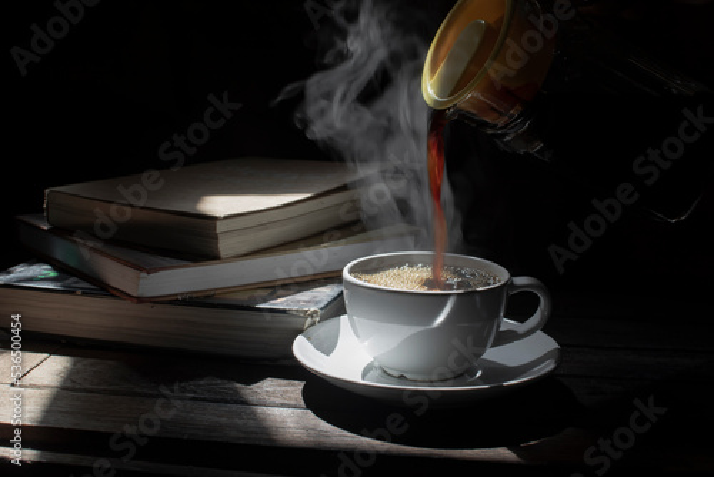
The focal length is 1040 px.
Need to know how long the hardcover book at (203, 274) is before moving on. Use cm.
Approximately 24.7 cm.
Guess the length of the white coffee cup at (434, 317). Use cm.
Approximately 11.0 cm.
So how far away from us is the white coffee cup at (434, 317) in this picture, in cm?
Approximately 56.5 cm.
